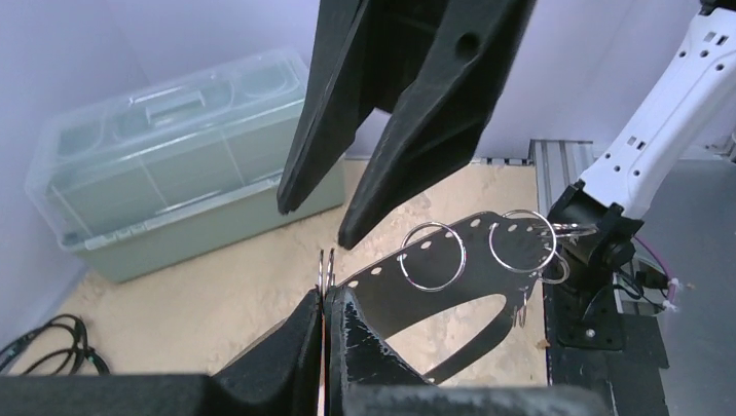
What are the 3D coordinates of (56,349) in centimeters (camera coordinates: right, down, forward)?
(-44.5, 20.2, 60.4)

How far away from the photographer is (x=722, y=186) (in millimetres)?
659

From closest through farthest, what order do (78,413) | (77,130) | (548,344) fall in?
1. (78,413)
2. (548,344)
3. (77,130)

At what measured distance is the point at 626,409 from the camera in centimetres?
45.8

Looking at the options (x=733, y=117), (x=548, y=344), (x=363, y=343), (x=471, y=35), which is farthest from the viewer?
(x=733, y=117)

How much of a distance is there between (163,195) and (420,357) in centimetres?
40.6

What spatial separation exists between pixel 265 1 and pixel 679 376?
29.92 inches

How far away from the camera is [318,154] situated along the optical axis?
172 millimetres

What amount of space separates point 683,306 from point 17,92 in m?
0.94

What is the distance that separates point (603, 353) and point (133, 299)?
2.120 ft

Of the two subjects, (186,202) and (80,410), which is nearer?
(80,410)

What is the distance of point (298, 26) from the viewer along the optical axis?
2.416 ft

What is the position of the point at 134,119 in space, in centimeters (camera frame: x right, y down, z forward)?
(-33.3, -12.5, 61.8)

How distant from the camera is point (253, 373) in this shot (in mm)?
76

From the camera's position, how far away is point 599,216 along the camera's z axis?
1.523 feet

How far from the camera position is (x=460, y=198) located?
72.5cm

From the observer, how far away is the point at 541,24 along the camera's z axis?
2.151 ft

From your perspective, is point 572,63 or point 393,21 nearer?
point 393,21

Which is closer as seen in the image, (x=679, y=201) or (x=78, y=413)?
(x=78, y=413)

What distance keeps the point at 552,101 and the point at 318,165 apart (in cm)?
66.9

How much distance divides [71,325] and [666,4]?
95.2 centimetres

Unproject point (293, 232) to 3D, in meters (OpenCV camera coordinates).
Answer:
(-0.122, 0.040, 0.716)

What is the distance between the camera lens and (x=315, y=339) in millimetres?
102
